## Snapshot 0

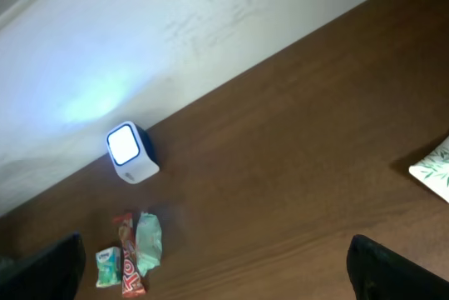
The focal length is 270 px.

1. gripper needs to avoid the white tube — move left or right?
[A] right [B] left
B
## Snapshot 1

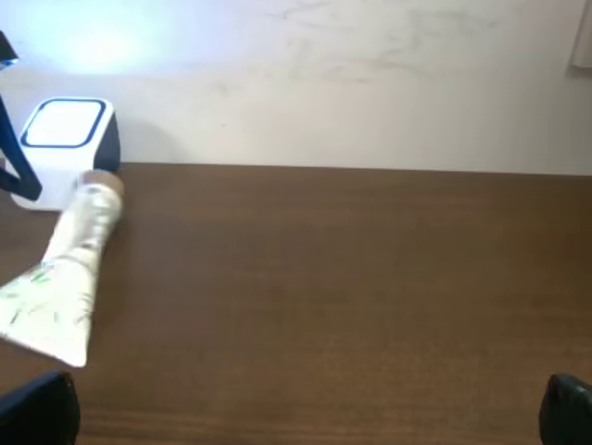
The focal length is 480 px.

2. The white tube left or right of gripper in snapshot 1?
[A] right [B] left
B
